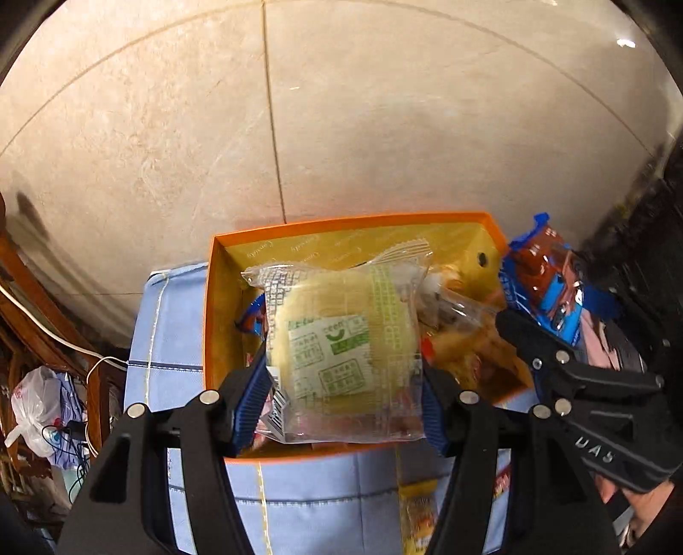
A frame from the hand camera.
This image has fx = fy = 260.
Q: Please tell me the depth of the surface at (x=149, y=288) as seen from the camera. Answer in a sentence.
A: The surface at (x=149, y=288) appears at a camera distance of 0.338 meters.
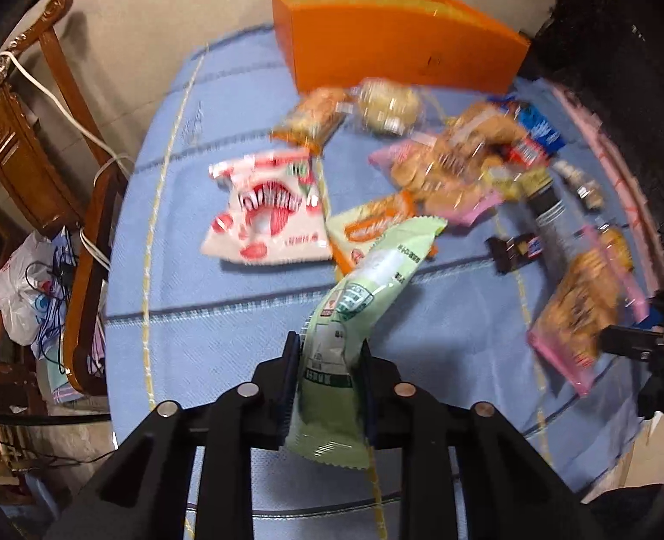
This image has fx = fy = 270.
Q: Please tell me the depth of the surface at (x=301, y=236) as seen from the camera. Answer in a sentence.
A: The surface at (x=301, y=236) appears at a camera distance of 0.176 meters.
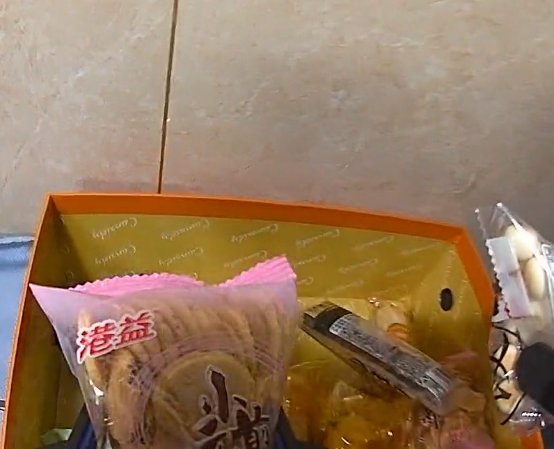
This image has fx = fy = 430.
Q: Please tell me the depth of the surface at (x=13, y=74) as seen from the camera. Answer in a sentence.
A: The surface at (x=13, y=74) appears at a camera distance of 0.225 meters.
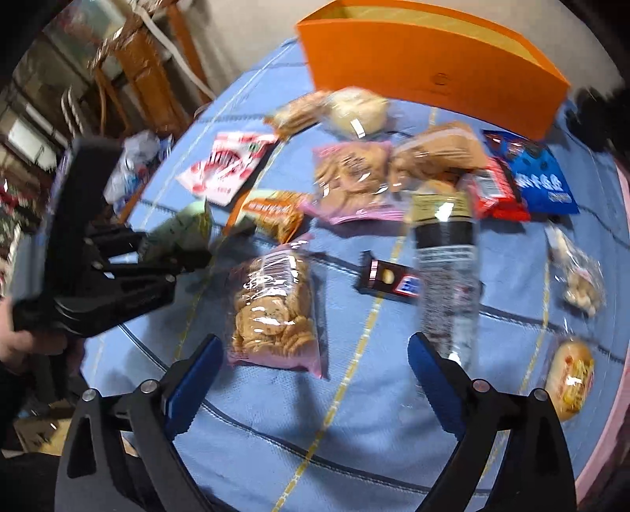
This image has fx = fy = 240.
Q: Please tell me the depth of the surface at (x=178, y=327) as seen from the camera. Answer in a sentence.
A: The surface at (x=178, y=327) appears at a camera distance of 0.205 meters.
